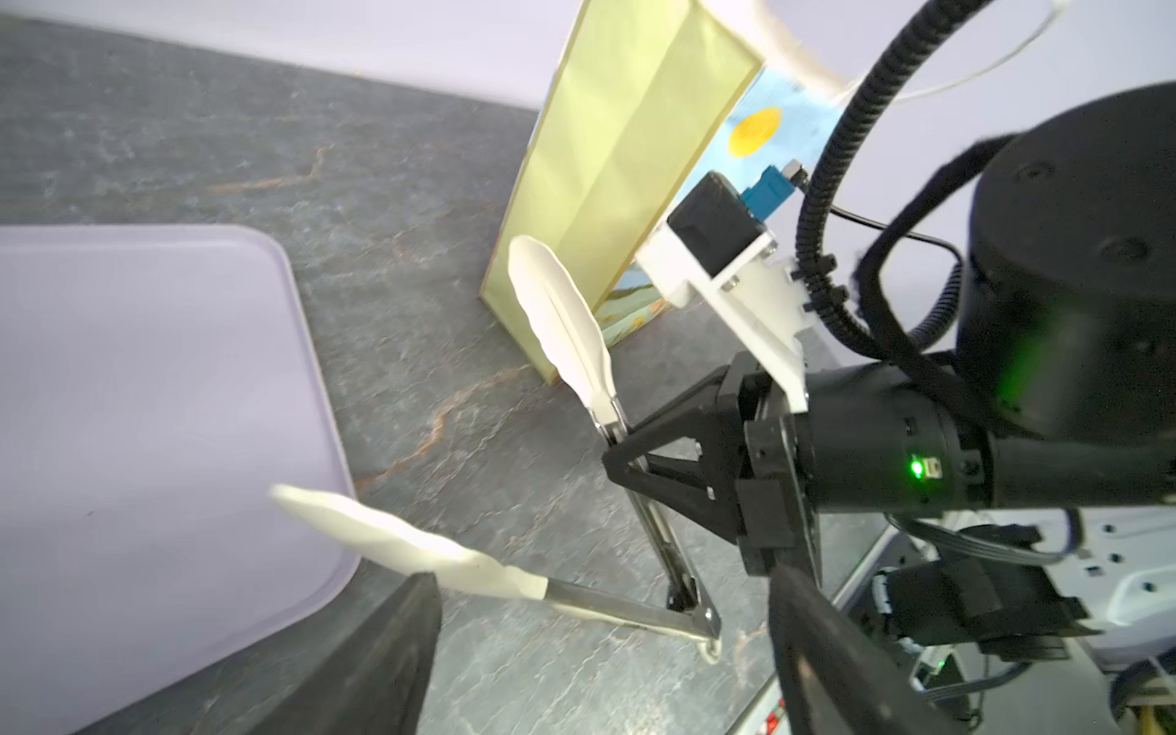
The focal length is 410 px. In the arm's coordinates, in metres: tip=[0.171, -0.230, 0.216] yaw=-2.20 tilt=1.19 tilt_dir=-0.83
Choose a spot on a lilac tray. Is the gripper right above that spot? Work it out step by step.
Lilac tray: pixel (165, 407)
Where the gripper would land: (435, 676)
Offset right in the image: about -0.179 m
Offset up in the image: about 0.116 m
Image right, in the arm's axes = (cos(yaw), sin(yaw)) = (cos(-2.20), sin(-2.20)) = (-0.589, -0.808)
Image up, in the arm's axes = (-sin(yaw), cos(yaw)) = (0.808, -0.589)
Move = offset right * image right + offset up * image up = -0.179 * (-0.589, -0.808) + 0.116 * (0.808, -0.589) = (0.199, 0.076) m
Target = tip + move = (0.171, -0.230) + (0.199, 0.076) = (0.370, -0.154) m
Length of the move = sqrt(0.199^2 + 0.076^2) = 0.213 m
Lined up (within 0.02 m)? 0.213 >= 0.02, so no
